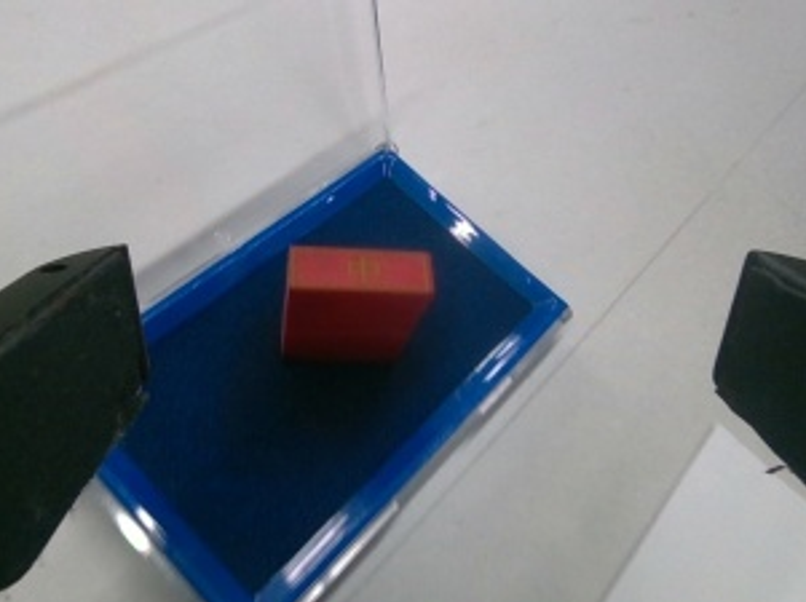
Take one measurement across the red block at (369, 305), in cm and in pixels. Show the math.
Actual span: about 3.3 cm
Edges: (282, 305), (429, 305)
Apparent span = 429 - 282 = 147 px
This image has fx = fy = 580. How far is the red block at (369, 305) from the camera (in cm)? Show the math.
Depth = focal length * actual span / apparent span = 580 * 3.3 / 147 = 13.0 cm
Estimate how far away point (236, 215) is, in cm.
19.6
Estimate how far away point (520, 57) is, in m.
0.263
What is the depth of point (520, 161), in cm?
23.3
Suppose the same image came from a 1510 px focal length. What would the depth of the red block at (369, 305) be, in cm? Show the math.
Depth = focal length * actual span / apparent span = 1510 * 3.3 / 147 = 33.9 cm
